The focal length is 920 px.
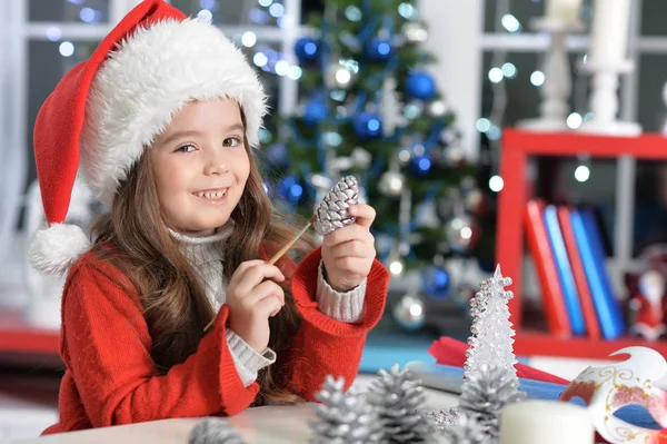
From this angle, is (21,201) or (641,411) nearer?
(641,411)

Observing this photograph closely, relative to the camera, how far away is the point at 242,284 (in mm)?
1044

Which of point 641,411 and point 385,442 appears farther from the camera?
point 641,411

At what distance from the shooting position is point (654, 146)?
2289 mm

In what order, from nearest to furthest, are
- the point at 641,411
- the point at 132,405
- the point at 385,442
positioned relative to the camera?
the point at 385,442, the point at 641,411, the point at 132,405

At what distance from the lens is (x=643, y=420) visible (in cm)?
86

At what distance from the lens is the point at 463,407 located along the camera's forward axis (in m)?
0.77

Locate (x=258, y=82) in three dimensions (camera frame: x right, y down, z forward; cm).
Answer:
(-11, -21, 136)

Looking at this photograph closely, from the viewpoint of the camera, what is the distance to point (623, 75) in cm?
286

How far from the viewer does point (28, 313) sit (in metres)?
2.78

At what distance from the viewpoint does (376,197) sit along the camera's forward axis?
265cm

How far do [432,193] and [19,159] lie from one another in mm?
1439

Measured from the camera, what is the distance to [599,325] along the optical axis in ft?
7.69

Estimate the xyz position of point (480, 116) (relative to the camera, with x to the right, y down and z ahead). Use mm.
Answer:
(476, -341, 2963)

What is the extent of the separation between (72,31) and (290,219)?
1893 mm

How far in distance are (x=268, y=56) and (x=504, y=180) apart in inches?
41.5

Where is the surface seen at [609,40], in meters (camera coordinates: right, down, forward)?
(0.71, -0.47, 2.37)

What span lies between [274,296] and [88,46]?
2.31 meters

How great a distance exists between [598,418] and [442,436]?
168 millimetres

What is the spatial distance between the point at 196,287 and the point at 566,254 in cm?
136

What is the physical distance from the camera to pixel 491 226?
2713mm

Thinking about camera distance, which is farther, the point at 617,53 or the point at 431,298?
the point at 431,298

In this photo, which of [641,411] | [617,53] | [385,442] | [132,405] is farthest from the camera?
[617,53]
